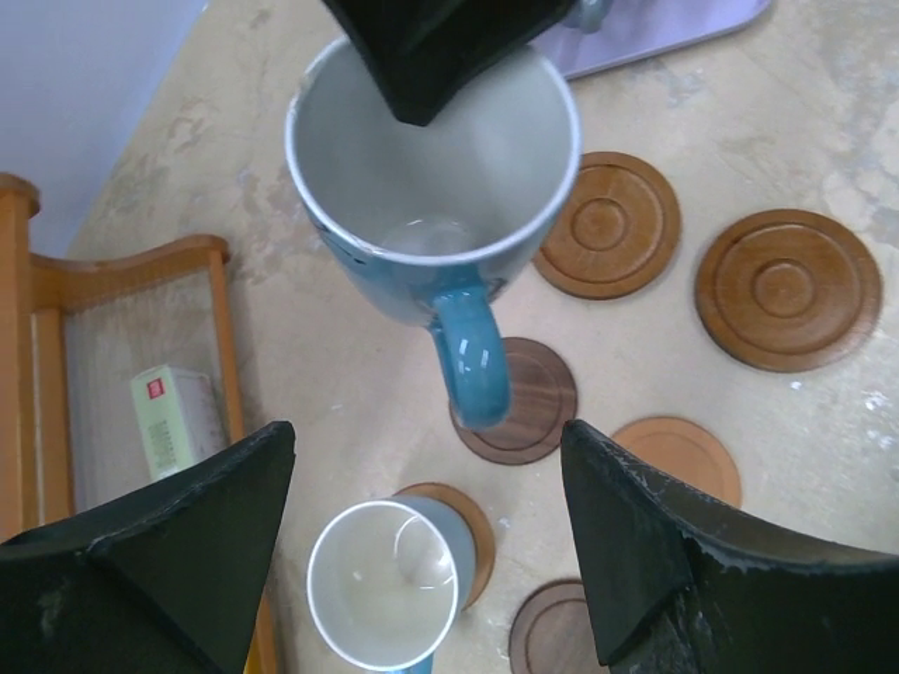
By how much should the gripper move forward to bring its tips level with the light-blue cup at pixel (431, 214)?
The light-blue cup at pixel (431, 214): 11.0 cm.
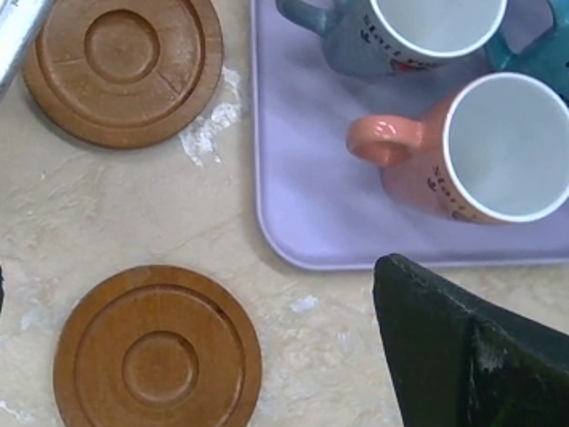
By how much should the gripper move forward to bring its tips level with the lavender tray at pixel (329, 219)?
The lavender tray at pixel (329, 219): 13.3 cm.
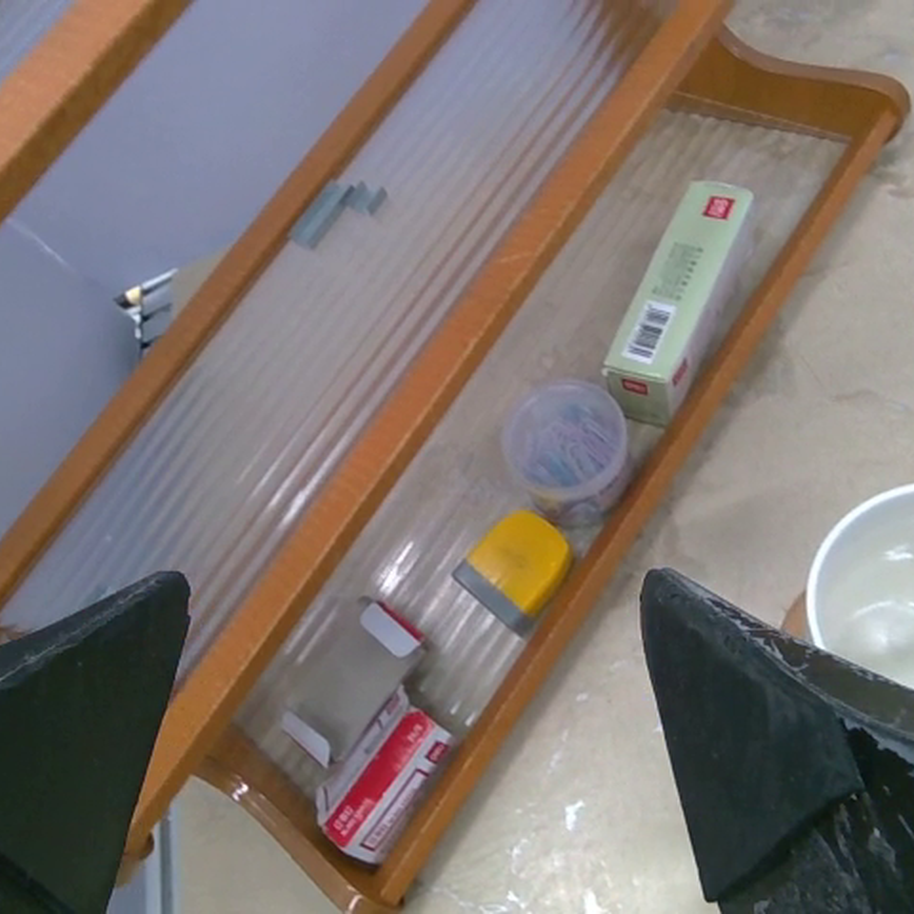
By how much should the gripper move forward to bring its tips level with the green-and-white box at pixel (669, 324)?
The green-and-white box at pixel (669, 324): 20.5 cm.
